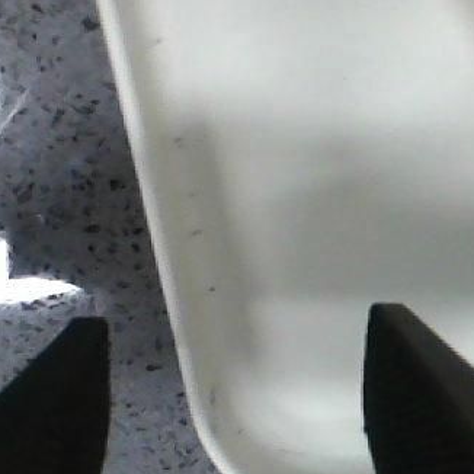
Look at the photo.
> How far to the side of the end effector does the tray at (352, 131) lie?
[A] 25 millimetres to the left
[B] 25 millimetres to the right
[B] 25 millimetres to the right
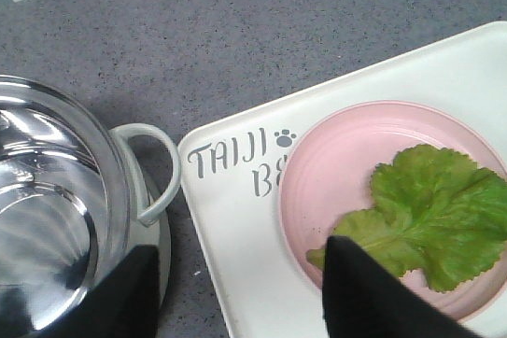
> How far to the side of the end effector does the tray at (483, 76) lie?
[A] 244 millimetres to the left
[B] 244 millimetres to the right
[B] 244 millimetres to the right
